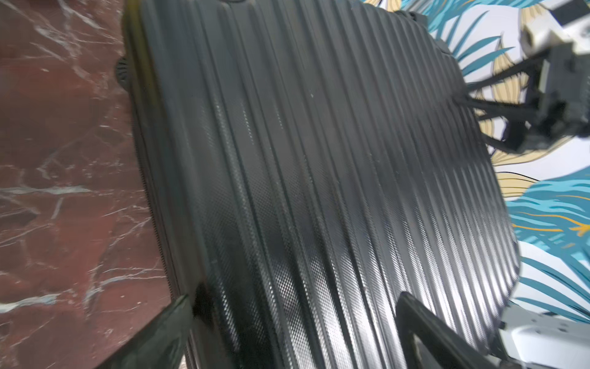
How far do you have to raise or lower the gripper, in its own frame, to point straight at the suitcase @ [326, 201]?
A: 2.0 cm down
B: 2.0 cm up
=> B
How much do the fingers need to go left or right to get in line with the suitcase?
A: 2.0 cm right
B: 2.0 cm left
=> A
